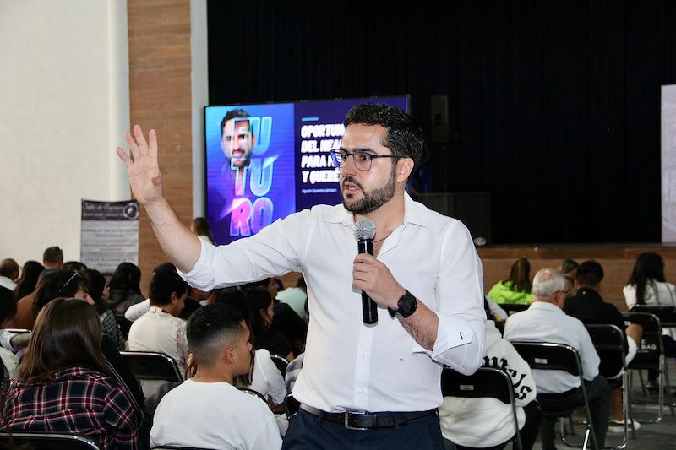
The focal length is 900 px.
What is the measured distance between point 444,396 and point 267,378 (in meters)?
0.79

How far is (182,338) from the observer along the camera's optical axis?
178 inches

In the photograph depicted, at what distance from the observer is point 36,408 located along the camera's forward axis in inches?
115

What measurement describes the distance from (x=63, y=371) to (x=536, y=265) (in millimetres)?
8015

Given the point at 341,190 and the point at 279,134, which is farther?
the point at 279,134

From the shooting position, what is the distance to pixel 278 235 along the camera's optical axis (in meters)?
2.32

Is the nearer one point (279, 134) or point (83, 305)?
point (83, 305)

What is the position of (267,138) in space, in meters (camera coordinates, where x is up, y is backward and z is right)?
(1.01, -10.34, -0.82)

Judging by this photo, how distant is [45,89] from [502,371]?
871 cm

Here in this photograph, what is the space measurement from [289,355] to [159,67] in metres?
6.80

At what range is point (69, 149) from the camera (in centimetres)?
1090

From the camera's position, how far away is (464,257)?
7.33 feet

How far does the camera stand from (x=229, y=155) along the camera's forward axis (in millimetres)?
10547

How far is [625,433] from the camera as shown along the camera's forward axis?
5512mm

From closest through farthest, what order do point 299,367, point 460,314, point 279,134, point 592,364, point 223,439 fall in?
point 460,314
point 223,439
point 299,367
point 592,364
point 279,134

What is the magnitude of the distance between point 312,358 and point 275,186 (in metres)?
8.05

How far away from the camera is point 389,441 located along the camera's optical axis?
7.15 ft

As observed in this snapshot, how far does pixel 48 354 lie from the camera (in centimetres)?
297

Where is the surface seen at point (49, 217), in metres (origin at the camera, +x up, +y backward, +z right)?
(0.09, -11.02, -3.55)

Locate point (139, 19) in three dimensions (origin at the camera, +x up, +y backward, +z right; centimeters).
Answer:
(248, -1081, -240)

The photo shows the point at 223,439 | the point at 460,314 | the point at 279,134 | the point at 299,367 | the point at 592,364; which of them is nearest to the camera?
the point at 460,314

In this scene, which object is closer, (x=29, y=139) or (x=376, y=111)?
(x=376, y=111)

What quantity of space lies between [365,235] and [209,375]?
97 cm
